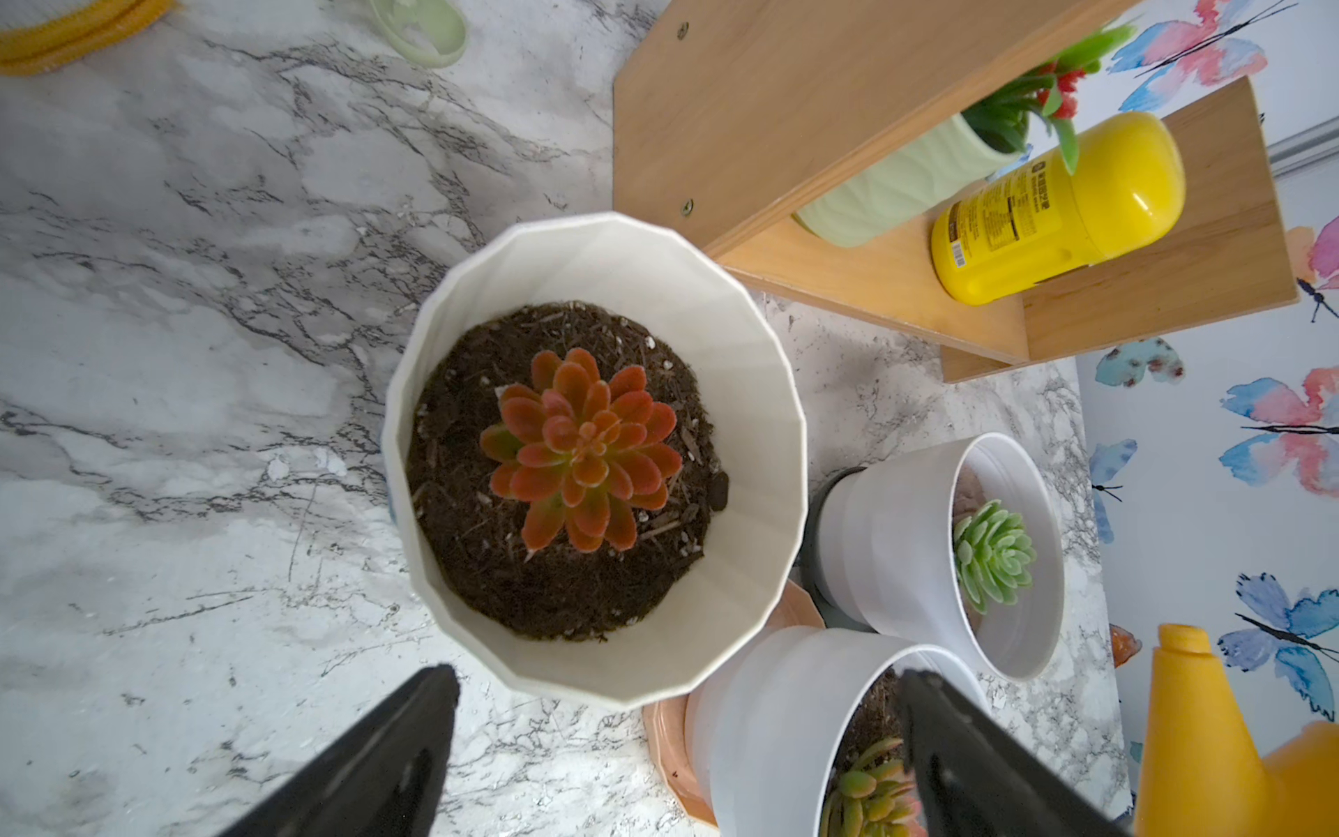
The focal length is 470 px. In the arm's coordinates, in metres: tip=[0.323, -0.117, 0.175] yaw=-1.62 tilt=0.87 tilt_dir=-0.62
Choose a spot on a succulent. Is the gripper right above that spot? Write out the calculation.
Succulent: pixel (588, 460)
Going straight down, the gripper lands at: (547, 629)
Offset right in the picture ≈ 0.000 m
Offset up in the picture ≈ 0.052 m
Picture right, in the arm's axes = (cos(yaw), sin(yaw)) = (cos(-1.62), sin(-1.62)) = (-0.049, -0.999)
Picture up, in the arm's axes = (-sin(yaw), cos(yaw)) = (0.999, -0.049)
Move = offset right · picture right + offset up · picture up = 0.000 · (-0.049, -0.999) + 0.052 · (0.999, -0.049) = (0.052, -0.003) m
New position = tip + move = (0.323, -0.117) + (0.052, -0.003) = (0.375, -0.120) m
Length of the move = √(0.052² + (-0.003)²) = 0.052 m
Lined up (within 0.02 m)? 0.052 ≥ 0.02, so no
